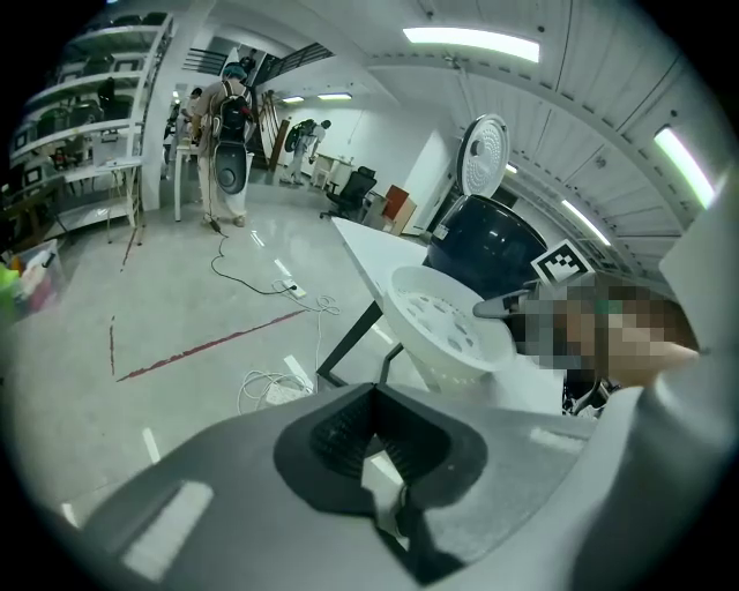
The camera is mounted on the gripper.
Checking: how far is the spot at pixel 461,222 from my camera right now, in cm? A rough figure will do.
33 cm
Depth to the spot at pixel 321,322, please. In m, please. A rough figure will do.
1.13 m
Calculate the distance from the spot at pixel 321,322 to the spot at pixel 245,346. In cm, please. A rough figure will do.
49 cm
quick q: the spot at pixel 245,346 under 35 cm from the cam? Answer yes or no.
no
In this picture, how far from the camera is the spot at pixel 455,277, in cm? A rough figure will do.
35 cm
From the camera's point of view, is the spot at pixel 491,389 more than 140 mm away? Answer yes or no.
yes
